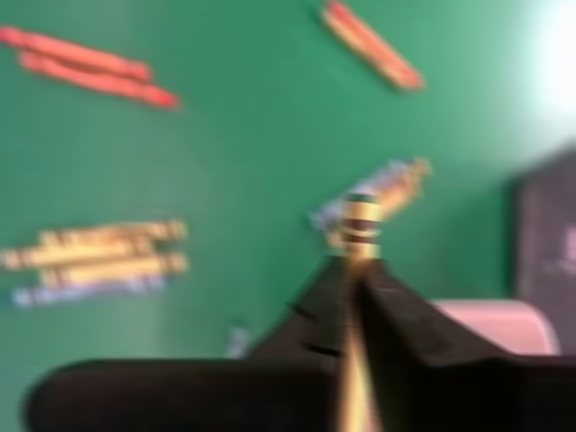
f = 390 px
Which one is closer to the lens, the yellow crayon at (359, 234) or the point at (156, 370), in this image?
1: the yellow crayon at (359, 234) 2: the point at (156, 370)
2
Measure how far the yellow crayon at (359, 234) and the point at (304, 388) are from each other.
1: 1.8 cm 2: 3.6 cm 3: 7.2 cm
3
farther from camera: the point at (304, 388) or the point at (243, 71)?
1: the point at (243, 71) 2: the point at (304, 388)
1
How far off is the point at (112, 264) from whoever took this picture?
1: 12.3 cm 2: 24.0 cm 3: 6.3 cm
2
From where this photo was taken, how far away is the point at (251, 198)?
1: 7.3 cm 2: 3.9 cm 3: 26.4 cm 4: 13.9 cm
3
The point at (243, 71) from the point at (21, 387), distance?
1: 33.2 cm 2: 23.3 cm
2
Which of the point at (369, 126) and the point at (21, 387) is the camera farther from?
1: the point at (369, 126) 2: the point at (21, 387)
1
